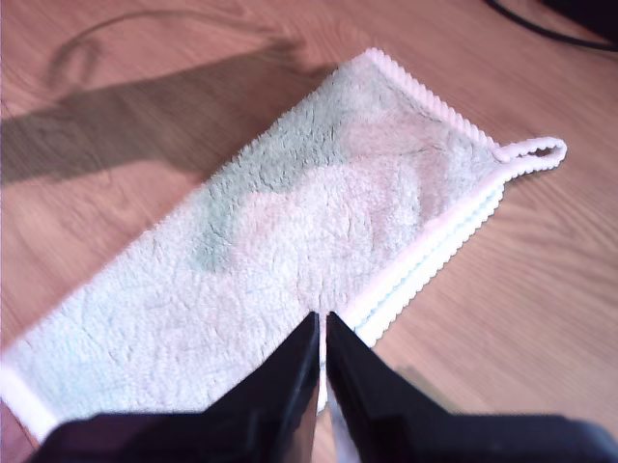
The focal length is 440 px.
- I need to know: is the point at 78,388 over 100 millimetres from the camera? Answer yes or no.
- yes
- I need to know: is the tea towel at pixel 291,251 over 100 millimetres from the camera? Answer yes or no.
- yes
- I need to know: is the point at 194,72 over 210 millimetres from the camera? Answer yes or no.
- yes
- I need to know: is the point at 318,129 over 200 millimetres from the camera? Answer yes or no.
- yes
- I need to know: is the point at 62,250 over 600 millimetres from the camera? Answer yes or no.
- no
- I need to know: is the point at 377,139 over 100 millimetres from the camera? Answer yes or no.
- yes
